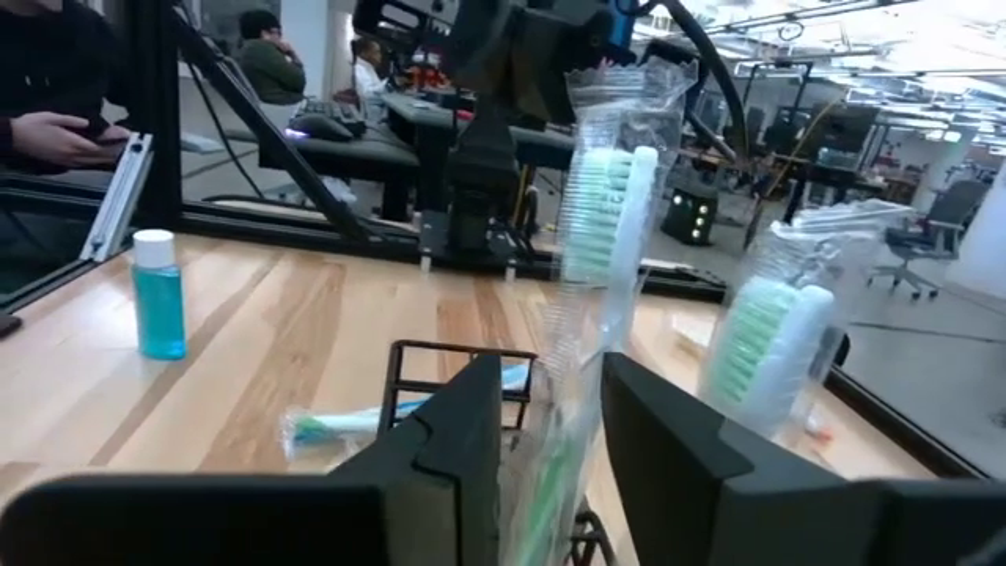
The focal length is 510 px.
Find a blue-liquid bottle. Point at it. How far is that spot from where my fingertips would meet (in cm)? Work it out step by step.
Where the fingertips would meet: pixel (553, 372), depth ≈ 10.9 cm
Blue-liquid bottle: pixel (154, 268), depth ≈ 33.7 cm
Ahead = object depth - fingertip depth = 33.7 - 10.9 = 22.8 cm
Right of the fingertips ≈ -24.3 cm
Down from the fingertips ≈ -3.0 cm
Distance = sqrt(ahead^2 + right^2 + down^2) = sqrt(22.8^2 + (-24.3)^2 + (-3.0)^2) = 33.5 cm
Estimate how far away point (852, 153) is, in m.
4.56
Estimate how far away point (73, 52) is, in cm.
116.9
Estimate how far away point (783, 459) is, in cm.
6.1
